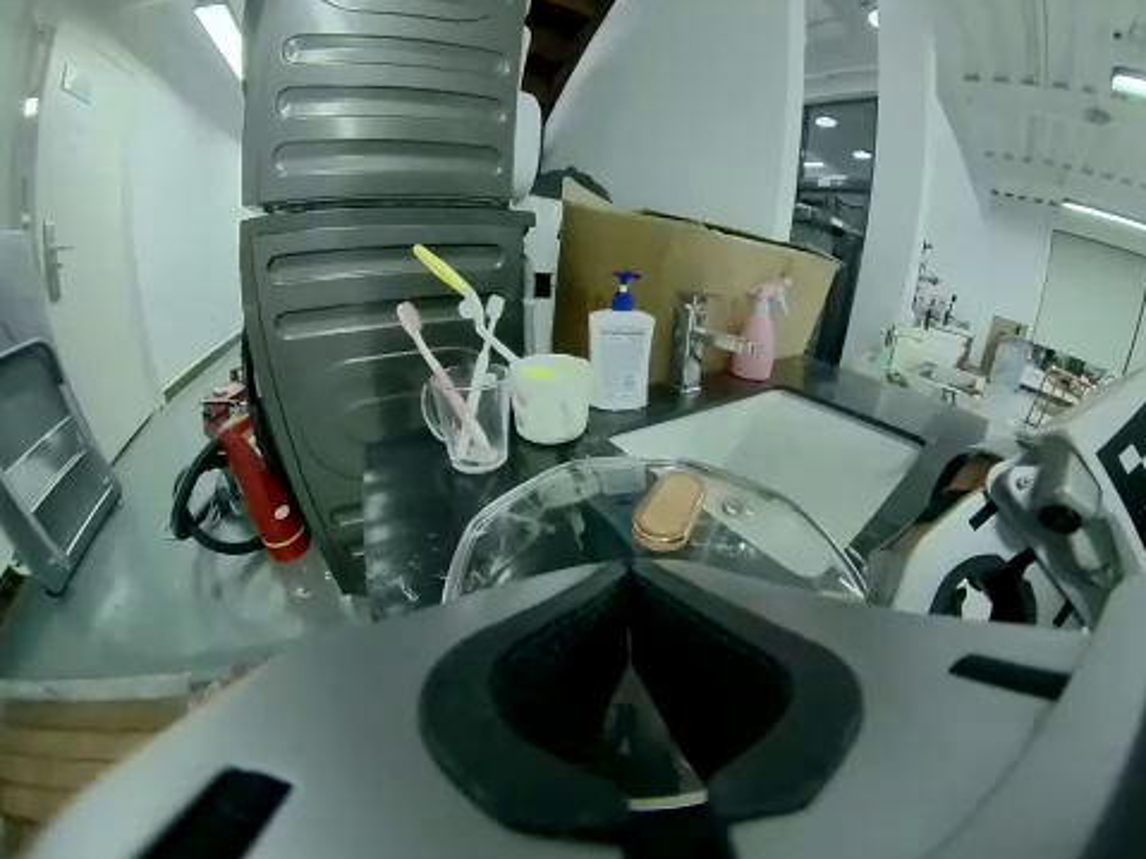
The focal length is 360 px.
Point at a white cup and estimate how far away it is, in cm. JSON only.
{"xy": [551, 386], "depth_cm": 40.0}
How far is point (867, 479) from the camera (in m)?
0.396
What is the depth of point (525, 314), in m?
0.744
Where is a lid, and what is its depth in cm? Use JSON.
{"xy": [599, 510], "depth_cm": 32.2}
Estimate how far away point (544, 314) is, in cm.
114.1
